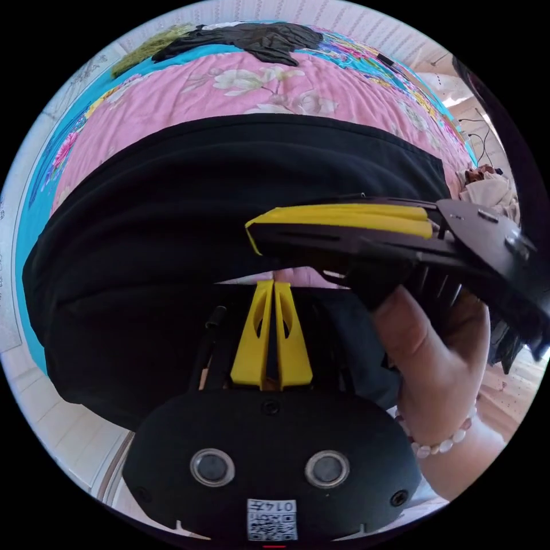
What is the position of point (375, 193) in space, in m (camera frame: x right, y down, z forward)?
(0.142, -0.126, 0.189)

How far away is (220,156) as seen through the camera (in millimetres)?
135

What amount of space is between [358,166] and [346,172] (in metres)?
0.028

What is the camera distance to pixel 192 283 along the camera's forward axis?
6.04 inches

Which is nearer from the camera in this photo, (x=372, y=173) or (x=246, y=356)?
(x=246, y=356)

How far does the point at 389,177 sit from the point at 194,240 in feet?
0.977

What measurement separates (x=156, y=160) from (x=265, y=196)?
13.5 cm

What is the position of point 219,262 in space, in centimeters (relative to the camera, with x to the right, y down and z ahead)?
(-5.9, -1.8, 15.7)

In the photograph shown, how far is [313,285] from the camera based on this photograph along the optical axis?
0.184 meters

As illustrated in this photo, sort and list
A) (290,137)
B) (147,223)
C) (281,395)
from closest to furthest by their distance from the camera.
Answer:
(281,395), (147,223), (290,137)

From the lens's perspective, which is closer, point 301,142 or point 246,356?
point 246,356

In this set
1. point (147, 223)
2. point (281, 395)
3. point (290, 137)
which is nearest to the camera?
point (281, 395)

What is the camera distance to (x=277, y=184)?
0.160m

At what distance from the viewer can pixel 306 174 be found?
16.3cm

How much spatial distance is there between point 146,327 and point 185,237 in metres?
0.110

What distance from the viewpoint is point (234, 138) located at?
154 millimetres

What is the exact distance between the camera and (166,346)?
0.146 meters

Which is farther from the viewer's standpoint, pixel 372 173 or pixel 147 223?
pixel 372 173

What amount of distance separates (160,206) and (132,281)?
86mm

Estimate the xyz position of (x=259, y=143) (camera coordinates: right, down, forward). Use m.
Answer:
(-0.021, -0.154, 0.143)

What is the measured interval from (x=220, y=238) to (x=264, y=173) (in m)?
0.086

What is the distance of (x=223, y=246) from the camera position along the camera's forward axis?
0.509 ft

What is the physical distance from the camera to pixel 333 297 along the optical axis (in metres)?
0.189
